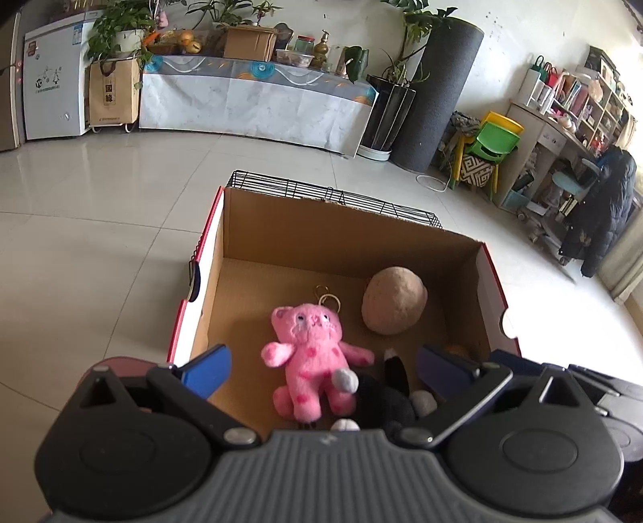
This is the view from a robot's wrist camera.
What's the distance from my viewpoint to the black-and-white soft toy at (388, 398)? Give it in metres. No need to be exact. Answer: The black-and-white soft toy at (388, 398) appears at a camera distance of 0.27 metres.
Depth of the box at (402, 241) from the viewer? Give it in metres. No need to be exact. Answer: The camera is separated from the box at (402, 241) by 0.35 metres.
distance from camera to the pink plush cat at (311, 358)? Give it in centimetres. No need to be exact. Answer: The pink plush cat at (311, 358) is at a depth of 28 centimetres.
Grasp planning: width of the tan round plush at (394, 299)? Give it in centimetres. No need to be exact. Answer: The physical width of the tan round plush at (394, 299) comes out to 7 centimetres.
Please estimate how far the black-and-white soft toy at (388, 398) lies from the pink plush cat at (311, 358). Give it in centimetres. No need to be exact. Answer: The segment joining the black-and-white soft toy at (388, 398) and the pink plush cat at (311, 358) has a length of 8 centimetres.
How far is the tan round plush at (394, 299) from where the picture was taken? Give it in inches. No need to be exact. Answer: In camera coordinates, the tan round plush at (394, 299) has a depth of 13 inches.
